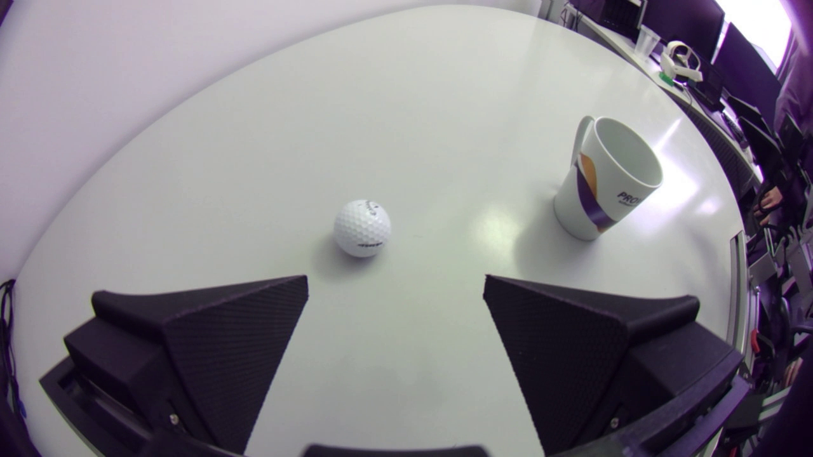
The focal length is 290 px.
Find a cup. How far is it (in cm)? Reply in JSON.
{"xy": [606, 180], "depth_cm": 18.0}
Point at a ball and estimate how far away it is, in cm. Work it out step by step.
Pixel: (362, 229)
Endpoints: (362, 199), (362, 258)
Size in the image = 258 - 199 = 59 px
Actual size: about 4.2 cm
Depth = focal length * actual size / size in the image = 290 * 4.2 / 59 = 20.6 cm
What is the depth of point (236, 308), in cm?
6.3
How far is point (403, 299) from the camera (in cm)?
21.1
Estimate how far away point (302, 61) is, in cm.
40.3
